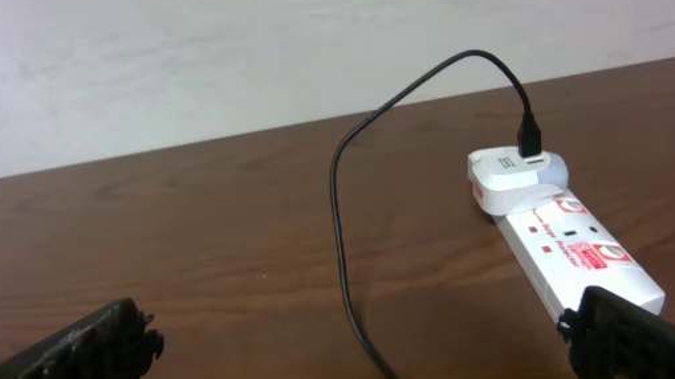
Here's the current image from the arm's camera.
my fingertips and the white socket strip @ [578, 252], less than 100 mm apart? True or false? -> false
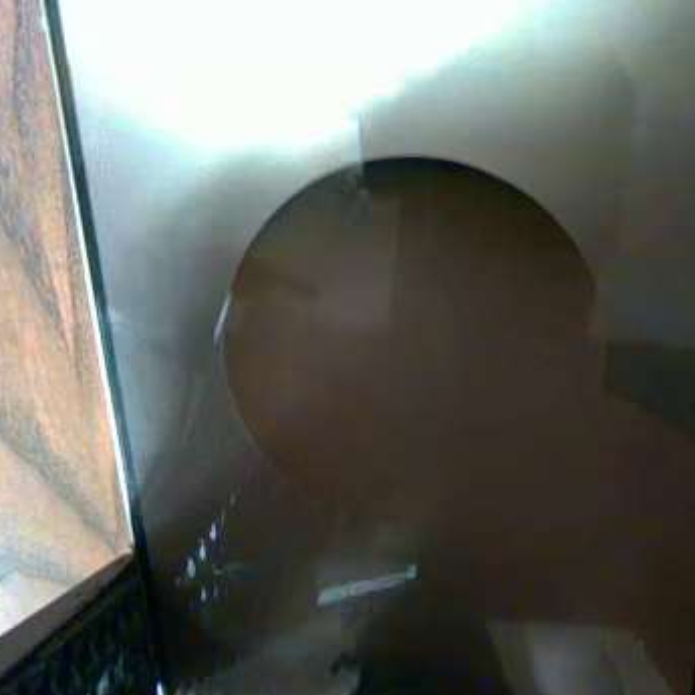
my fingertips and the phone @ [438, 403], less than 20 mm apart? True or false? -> false
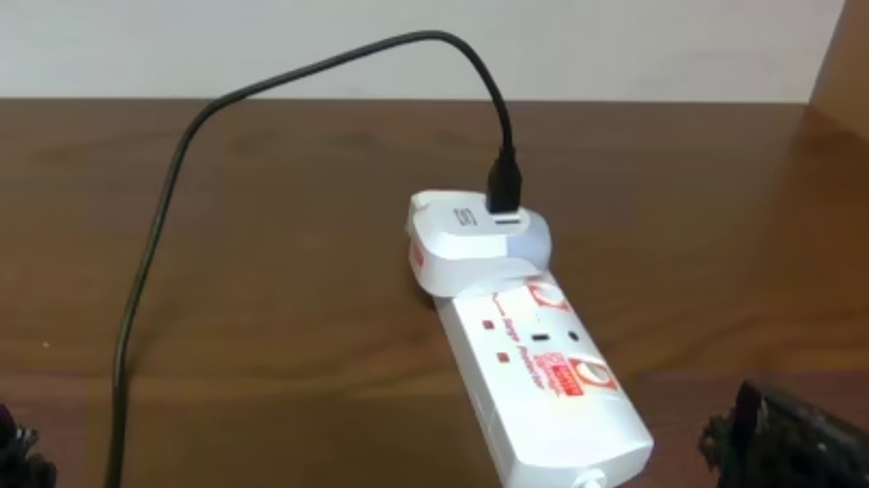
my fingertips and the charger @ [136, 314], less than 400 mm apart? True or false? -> true
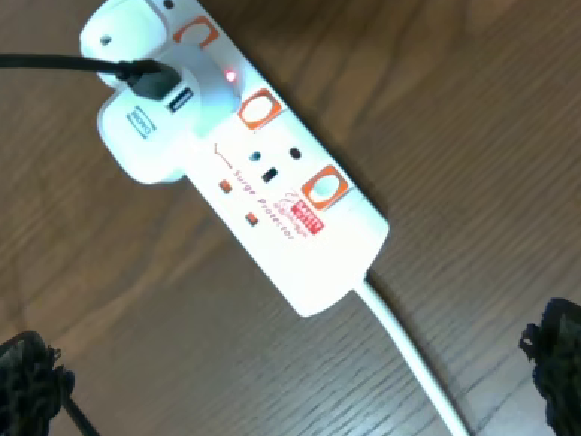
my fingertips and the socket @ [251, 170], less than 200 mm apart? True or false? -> true
